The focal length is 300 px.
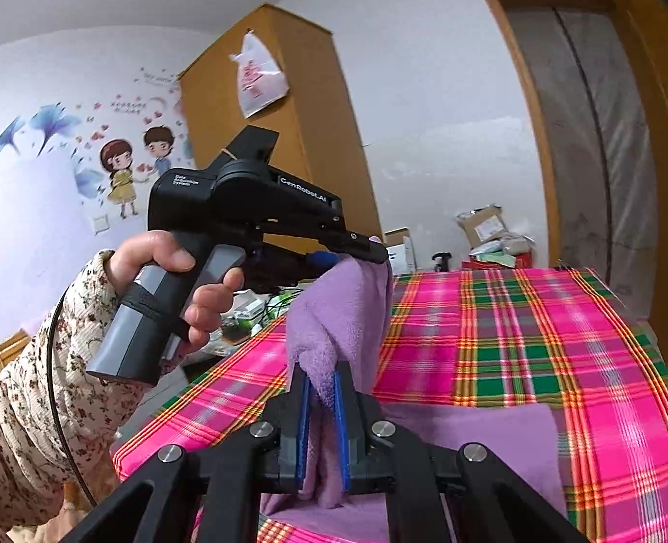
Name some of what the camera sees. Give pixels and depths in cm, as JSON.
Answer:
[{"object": "wooden wardrobe", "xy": [286, 145], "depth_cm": 121.6}, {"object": "plaid blanket", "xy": [544, 330], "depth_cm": 38.9}]

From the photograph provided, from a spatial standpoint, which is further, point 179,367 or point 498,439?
point 179,367

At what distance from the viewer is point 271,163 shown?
129.2cm

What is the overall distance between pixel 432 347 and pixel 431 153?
4.240 feet

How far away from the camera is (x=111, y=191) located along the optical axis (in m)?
1.221

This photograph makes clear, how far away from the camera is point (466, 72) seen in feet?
3.776

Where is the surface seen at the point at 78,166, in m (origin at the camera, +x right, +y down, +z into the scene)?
(-1.285, -0.568, 1.039)

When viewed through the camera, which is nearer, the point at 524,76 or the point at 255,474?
the point at 255,474

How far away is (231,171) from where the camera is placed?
0.160 metres

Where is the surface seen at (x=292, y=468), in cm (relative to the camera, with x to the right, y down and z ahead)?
(-1.0, 5.0, 6.4)

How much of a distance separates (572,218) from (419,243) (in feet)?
3.179

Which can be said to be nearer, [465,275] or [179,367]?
[465,275]

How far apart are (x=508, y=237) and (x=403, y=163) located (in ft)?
2.264

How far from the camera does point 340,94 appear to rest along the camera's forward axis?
144.5 cm

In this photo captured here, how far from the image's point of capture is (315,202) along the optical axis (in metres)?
0.192

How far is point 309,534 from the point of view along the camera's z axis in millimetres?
181

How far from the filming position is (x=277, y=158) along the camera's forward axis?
1.267 meters

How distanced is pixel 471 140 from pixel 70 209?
2025 millimetres
